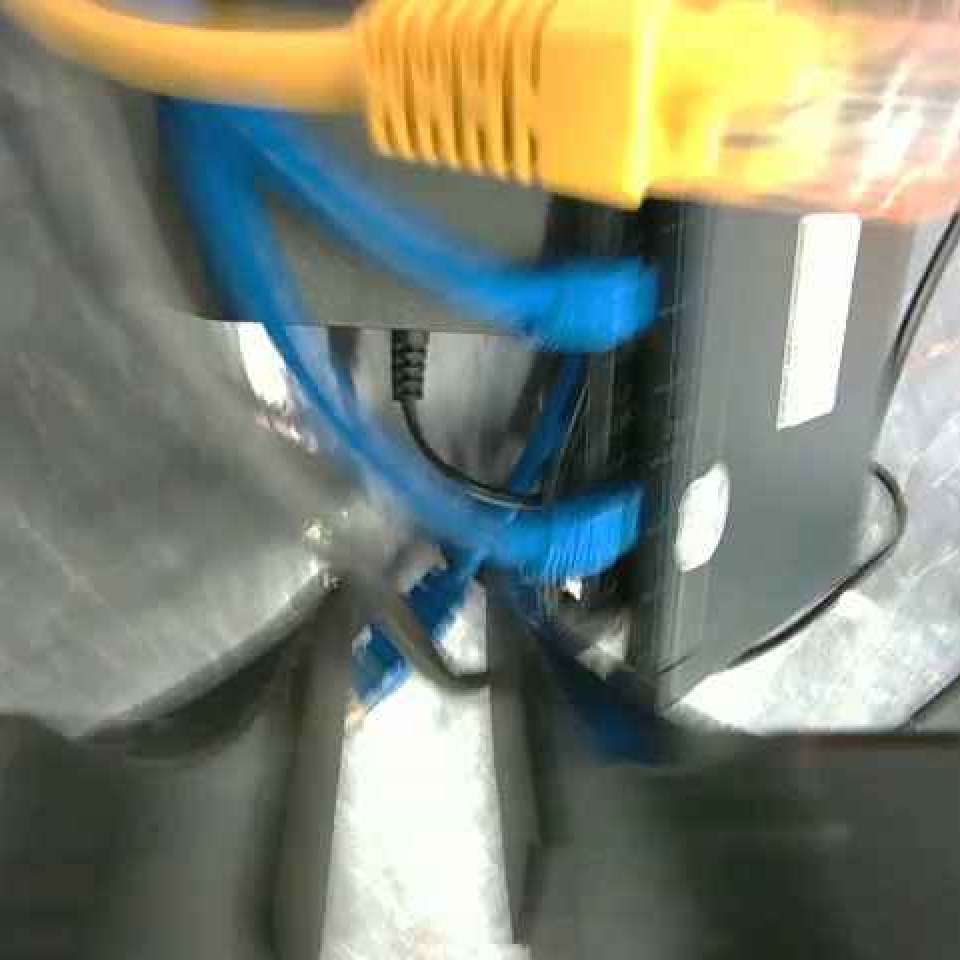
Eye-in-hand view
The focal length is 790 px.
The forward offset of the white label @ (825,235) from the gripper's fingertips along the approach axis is 65 millimetres.
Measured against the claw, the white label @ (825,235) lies right.
